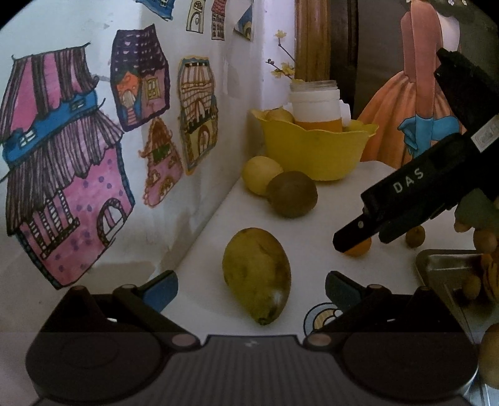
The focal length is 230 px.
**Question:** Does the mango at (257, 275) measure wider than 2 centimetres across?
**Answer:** yes

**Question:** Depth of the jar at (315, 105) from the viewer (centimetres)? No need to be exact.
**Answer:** around 30 centimetres

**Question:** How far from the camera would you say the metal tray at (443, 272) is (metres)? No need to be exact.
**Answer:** around 0.19 metres

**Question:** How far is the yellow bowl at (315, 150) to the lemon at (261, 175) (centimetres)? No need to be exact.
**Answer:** around 9 centimetres

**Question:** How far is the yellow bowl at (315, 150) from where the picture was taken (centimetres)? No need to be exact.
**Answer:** around 30 centimetres

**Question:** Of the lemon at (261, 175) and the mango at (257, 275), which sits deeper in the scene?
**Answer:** the lemon

